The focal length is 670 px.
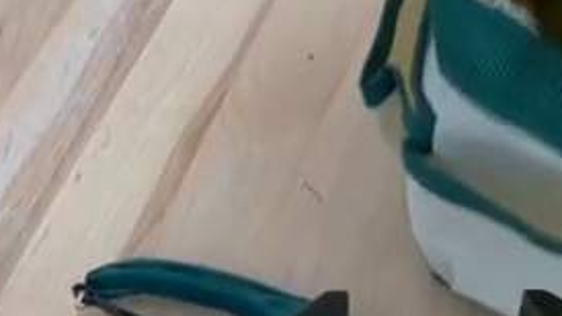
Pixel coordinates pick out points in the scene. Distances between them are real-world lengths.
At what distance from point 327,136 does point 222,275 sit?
0.078 m

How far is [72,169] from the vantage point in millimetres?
298

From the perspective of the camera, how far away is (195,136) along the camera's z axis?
0.298 m

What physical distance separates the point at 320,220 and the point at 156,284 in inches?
2.69

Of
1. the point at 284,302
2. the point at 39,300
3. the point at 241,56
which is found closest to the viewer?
the point at 284,302

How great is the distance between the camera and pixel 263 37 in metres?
0.320

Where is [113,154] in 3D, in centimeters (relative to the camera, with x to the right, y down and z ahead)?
(-7.1, -0.1, 29.9)

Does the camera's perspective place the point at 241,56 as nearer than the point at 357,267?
No

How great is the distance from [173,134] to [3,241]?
0.081 meters

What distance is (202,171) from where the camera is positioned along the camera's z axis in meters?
0.289

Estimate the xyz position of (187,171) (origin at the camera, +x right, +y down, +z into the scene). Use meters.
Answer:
(-0.038, 0.006, 0.290)

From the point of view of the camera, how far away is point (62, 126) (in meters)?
0.309

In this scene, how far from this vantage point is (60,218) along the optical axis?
11.29 inches

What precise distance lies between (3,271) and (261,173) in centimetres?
11.0

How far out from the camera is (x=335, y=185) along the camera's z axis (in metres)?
0.278

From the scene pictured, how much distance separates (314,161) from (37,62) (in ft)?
0.462

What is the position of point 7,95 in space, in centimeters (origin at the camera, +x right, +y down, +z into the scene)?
(-12.2, -2.7, 32.1)

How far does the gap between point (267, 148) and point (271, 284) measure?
0.061m

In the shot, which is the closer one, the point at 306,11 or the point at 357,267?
the point at 357,267

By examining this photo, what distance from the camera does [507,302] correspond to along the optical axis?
0.685 feet

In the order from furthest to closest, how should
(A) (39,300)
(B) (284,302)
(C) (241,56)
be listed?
1. (C) (241,56)
2. (A) (39,300)
3. (B) (284,302)

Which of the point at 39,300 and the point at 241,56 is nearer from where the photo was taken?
the point at 39,300

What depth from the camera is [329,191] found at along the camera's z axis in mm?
277
